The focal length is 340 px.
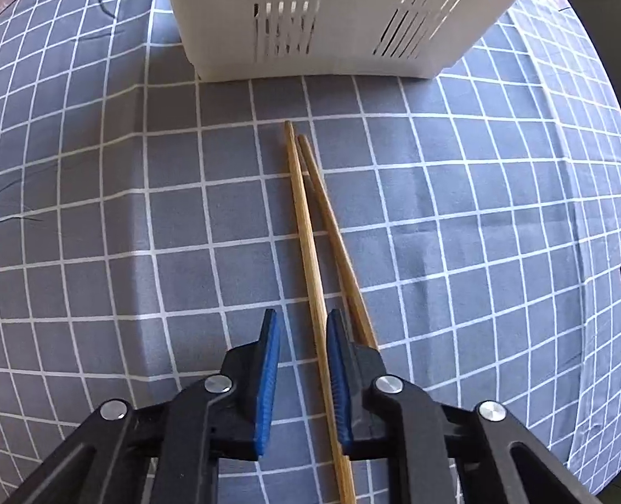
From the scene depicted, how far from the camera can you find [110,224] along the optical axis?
13.3cm

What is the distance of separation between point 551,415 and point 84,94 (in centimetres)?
33.9

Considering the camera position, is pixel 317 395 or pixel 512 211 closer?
pixel 317 395

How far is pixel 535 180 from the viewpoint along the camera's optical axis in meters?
0.17

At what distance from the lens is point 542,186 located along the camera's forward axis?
169mm

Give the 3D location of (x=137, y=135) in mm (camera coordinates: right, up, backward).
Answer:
(-81, 54, -138)

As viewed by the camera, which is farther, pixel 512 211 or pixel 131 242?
pixel 512 211

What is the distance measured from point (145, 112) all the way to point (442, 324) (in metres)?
0.18

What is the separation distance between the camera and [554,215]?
17.0cm

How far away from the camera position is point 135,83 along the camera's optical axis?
0.456ft

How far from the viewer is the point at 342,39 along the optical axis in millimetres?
121

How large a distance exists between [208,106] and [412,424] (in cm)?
15.0

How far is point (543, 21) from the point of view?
19.2cm

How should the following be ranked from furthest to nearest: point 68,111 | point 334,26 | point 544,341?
point 544,341 → point 68,111 → point 334,26

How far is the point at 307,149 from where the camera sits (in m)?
0.15

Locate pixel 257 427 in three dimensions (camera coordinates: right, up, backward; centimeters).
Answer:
(-1.2, -4.1, -7.0)

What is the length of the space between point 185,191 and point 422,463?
0.439 ft
